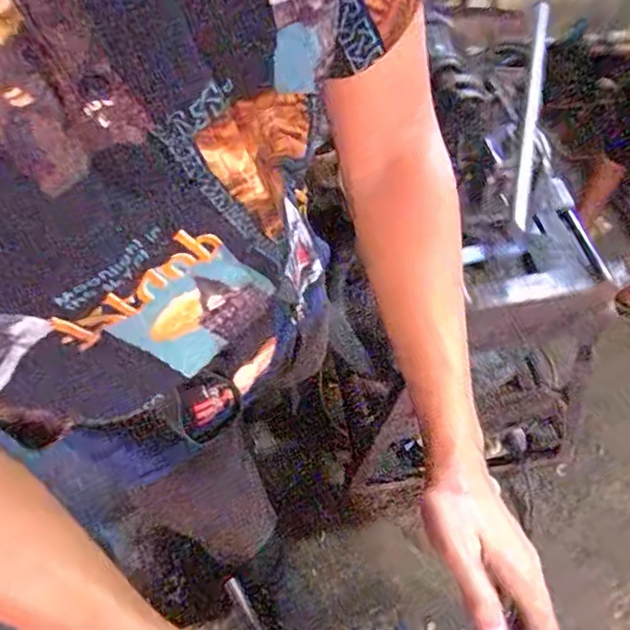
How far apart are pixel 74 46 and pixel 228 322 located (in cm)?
24.3

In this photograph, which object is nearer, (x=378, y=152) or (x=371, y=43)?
(x=371, y=43)

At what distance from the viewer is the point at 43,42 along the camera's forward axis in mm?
204

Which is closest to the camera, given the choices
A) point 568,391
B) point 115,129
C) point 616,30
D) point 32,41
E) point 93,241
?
point 32,41

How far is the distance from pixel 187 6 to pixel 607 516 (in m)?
1.410

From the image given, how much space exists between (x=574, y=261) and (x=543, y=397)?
0.598 metres

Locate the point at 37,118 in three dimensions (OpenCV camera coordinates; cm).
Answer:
(-10.4, -7.4, 21.7)

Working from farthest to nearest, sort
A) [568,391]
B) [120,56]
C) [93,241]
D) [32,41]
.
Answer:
[568,391]
[93,241]
[120,56]
[32,41]

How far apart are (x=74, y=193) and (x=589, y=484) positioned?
129.5cm

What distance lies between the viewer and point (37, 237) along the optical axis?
0.251 metres

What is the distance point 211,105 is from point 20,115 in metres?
0.086

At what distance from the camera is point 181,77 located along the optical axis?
24.5 centimetres

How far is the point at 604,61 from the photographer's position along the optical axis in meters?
1.856

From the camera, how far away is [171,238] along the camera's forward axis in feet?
1.046

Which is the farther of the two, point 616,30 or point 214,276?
point 616,30

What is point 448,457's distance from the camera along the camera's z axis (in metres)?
0.361

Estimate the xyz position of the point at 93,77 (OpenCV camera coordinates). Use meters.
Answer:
(-0.086, -0.093, 0.225)

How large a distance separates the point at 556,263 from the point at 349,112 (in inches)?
22.32

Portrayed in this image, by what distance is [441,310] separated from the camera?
36.4 centimetres

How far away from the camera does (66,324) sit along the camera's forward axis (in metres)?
0.312

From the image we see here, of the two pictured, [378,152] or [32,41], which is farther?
[378,152]

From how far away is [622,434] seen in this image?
135.0 cm

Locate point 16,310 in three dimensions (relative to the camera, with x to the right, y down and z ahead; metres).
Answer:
(-0.148, -0.002, 0.283)
